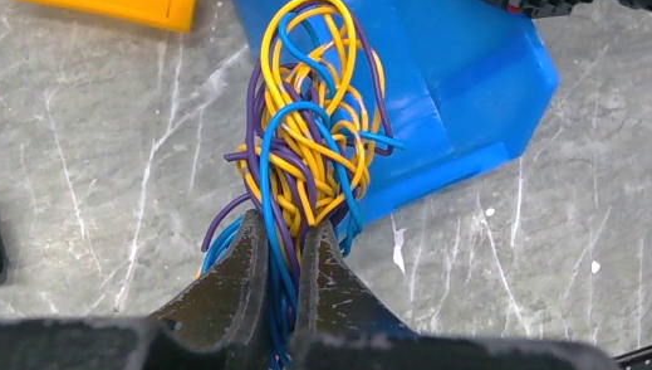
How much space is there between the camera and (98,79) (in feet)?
1.190

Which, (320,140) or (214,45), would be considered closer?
(320,140)

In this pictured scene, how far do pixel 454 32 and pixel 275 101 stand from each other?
29.2 centimetres

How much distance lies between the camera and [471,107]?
1.324ft

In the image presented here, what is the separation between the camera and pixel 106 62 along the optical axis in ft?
1.200

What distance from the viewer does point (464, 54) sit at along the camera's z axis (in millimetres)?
394

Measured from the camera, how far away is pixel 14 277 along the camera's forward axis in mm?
329

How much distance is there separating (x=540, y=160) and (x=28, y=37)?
402 millimetres

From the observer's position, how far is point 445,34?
1.316ft

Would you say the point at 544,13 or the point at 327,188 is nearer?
the point at 327,188

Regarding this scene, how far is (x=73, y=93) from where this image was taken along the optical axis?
1.169ft

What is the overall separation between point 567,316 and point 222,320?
42.5 cm

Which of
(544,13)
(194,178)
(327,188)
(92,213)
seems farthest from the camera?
(194,178)

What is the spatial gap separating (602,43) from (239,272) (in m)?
0.509

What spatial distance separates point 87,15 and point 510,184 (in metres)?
0.346

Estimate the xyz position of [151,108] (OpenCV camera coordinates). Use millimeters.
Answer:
(-120, -53, 370)

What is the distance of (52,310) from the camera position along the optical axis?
0.332 m

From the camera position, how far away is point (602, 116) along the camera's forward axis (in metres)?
0.486

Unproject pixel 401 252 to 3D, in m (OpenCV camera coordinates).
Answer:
(0.056, 0.049, 0.407)

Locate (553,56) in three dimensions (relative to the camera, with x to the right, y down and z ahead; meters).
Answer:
(0.204, -0.116, 0.482)

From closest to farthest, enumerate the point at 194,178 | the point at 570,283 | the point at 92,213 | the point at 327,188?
the point at 327,188 → the point at 92,213 → the point at 194,178 → the point at 570,283

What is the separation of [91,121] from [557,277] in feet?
1.223

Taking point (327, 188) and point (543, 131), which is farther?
point (543, 131)
